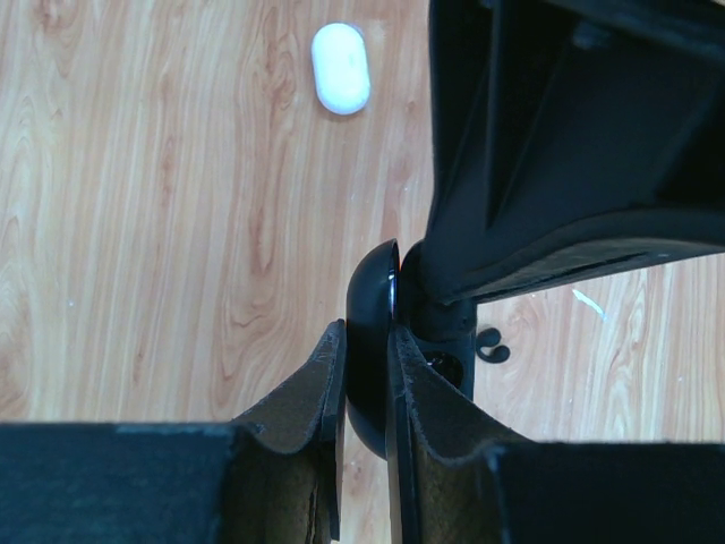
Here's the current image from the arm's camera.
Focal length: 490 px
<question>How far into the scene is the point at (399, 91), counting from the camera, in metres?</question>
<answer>Depth: 0.378 metres.</answer>
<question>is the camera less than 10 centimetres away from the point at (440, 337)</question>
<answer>no</answer>
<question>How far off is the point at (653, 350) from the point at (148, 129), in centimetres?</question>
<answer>It comes to 41.9 centimetres.</answer>
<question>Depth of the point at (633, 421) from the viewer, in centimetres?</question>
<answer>Roughly 35.6 centimetres.</answer>
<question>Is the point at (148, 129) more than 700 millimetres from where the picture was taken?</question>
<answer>no</answer>
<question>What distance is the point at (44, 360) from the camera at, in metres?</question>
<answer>It's roughly 0.372 metres from the lens.</answer>
